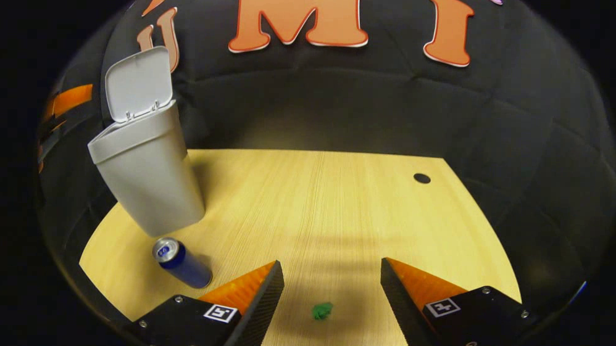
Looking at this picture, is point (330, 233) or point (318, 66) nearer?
point (330, 233)

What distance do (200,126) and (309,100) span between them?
43.5 cm

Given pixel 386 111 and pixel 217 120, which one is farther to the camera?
pixel 217 120

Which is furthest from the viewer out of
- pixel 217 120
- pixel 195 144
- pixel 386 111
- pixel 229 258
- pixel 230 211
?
pixel 195 144

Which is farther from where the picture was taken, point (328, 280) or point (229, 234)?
point (229, 234)

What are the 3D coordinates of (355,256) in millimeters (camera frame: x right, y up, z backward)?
(86, -177, -325)

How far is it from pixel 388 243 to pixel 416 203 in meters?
0.16

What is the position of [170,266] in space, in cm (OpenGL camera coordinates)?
(-20.2, -14.7, -19.6)

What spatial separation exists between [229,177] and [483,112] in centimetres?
90.8

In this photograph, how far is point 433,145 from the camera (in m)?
0.60

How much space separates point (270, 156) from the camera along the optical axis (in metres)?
0.66

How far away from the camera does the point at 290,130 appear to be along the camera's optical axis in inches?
25.10

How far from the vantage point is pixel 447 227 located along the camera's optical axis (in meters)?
0.36

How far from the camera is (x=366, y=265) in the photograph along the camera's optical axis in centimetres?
30.5

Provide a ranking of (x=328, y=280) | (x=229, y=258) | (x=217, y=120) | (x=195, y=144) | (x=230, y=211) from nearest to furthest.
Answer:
1. (x=328, y=280)
2. (x=229, y=258)
3. (x=230, y=211)
4. (x=217, y=120)
5. (x=195, y=144)

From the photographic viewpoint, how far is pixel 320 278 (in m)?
0.29

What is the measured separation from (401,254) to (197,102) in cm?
79.2

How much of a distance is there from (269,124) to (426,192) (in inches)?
21.30

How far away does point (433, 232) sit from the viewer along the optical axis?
1.162 feet

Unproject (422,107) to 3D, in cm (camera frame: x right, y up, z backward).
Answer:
(35.8, 24.4, -51.4)

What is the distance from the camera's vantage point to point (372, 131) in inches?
23.91

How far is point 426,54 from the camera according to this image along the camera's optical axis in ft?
1.27

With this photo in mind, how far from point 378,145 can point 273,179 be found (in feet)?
1.23
